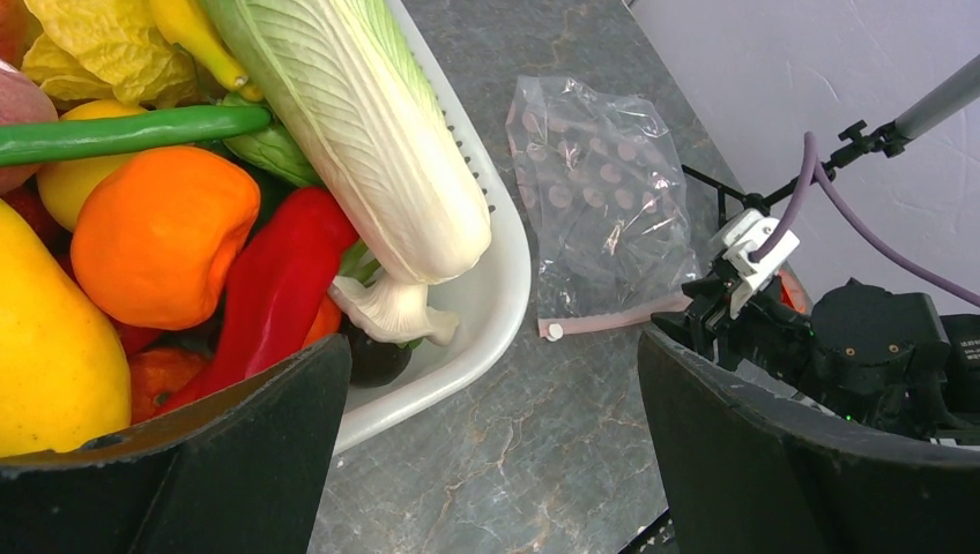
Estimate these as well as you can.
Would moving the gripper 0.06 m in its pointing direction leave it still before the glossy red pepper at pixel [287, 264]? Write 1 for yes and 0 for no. 1
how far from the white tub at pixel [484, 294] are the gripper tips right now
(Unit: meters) 0.139 m
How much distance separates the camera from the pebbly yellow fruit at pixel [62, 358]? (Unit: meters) 0.186 m
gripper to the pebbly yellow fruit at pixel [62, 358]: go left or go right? left
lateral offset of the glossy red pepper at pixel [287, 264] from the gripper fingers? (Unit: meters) left 0.103 m
